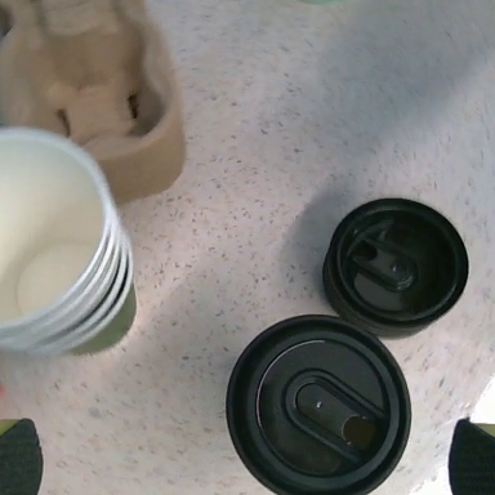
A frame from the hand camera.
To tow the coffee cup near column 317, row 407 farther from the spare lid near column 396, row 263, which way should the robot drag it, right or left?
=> Left
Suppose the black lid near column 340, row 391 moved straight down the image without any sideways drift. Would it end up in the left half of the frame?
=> No
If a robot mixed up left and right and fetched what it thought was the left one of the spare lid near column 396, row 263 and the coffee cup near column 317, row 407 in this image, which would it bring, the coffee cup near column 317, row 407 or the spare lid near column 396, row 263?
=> The spare lid
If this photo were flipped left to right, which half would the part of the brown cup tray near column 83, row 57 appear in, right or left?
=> Right
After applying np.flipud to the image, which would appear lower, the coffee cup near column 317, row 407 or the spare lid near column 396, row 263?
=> The spare lid
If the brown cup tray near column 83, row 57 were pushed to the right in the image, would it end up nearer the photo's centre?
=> Yes
